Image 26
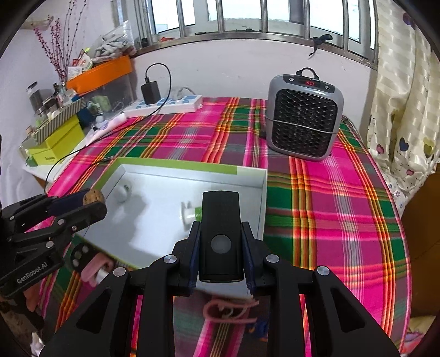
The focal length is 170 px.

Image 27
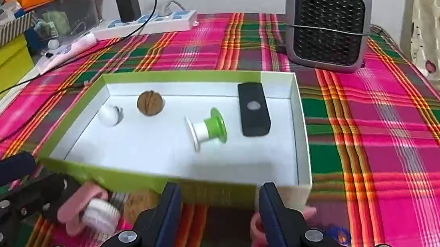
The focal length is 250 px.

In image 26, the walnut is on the left.
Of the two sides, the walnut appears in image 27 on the left.
